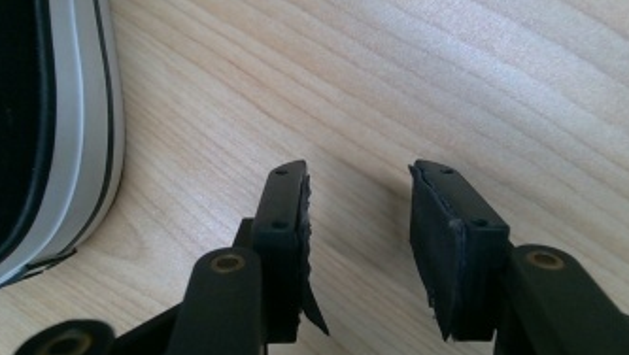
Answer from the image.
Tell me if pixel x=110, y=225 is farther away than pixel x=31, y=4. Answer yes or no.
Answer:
yes
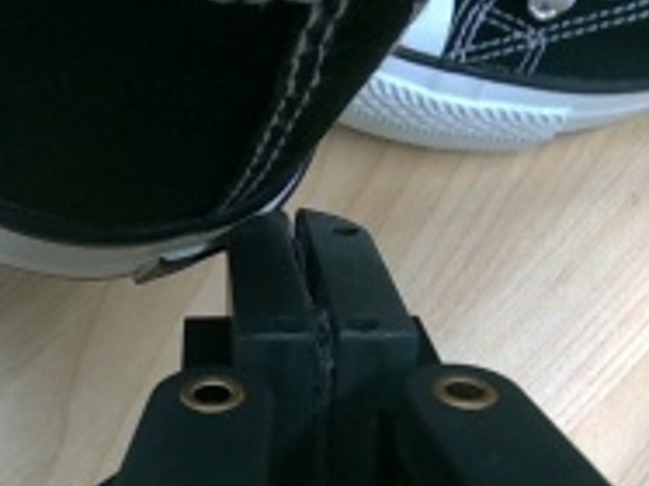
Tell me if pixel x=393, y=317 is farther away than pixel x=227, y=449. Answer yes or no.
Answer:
yes
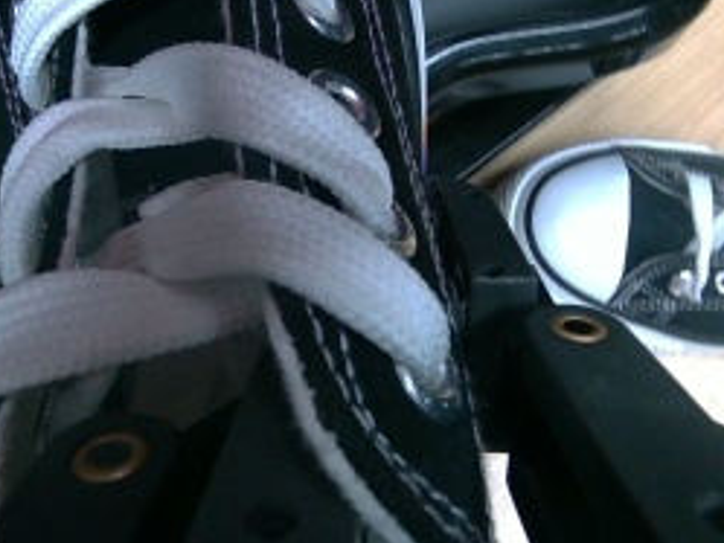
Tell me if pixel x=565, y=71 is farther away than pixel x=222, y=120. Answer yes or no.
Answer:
yes
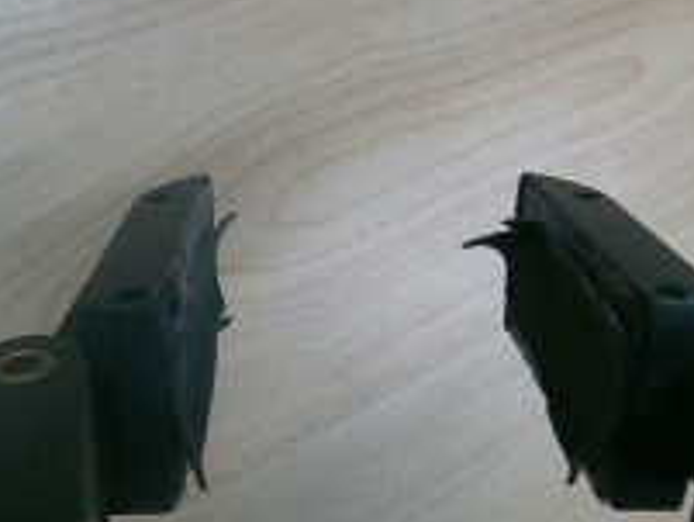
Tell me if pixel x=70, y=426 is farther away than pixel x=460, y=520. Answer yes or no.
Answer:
no
